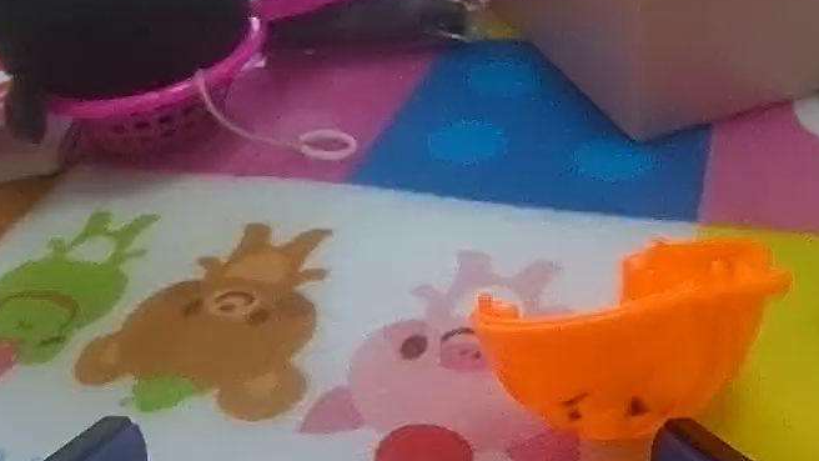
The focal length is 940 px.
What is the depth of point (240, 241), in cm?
23.9
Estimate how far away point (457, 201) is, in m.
0.24
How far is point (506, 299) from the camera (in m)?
0.21
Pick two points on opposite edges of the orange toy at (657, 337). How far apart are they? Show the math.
Real size ≈ 5.0 cm
Opposite edges: (501, 385), (772, 302)
Size in pixels = √((772 − 501)² + (385 − 302)²) = 283 px
